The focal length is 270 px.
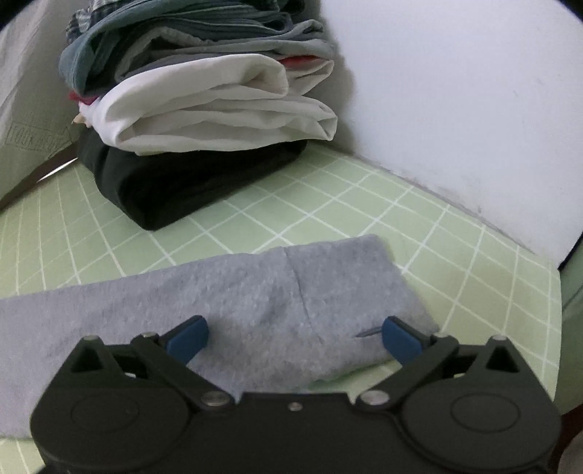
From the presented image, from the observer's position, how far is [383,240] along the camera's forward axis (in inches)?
8.45

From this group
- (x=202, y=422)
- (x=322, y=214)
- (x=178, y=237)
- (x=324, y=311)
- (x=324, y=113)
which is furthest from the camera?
(x=324, y=113)

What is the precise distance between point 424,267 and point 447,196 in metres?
0.13

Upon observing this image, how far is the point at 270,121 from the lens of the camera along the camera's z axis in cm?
22.8

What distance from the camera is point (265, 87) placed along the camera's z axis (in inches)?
7.80

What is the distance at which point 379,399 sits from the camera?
0.179ft

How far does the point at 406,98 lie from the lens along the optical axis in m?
0.24

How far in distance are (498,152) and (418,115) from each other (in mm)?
95

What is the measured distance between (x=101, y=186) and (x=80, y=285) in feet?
0.31

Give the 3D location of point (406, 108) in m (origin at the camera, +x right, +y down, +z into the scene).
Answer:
(0.118, -0.158, 0.248)

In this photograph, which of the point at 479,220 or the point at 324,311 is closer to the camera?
the point at 324,311

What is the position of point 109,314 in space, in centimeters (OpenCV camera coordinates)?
(-13.0, 4.2, 15.0)

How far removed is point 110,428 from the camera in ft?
0.12

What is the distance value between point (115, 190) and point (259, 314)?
0.485 feet

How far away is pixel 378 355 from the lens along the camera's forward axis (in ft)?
0.45

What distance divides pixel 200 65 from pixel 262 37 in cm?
9.0

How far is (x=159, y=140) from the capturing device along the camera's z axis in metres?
0.15

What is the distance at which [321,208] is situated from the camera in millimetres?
243

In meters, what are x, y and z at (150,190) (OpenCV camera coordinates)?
(-0.121, -0.052, 0.195)

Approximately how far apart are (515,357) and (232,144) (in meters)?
0.23

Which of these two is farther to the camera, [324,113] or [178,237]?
[324,113]

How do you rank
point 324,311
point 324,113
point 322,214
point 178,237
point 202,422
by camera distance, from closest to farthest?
1. point 202,422
2. point 324,311
3. point 178,237
4. point 322,214
5. point 324,113
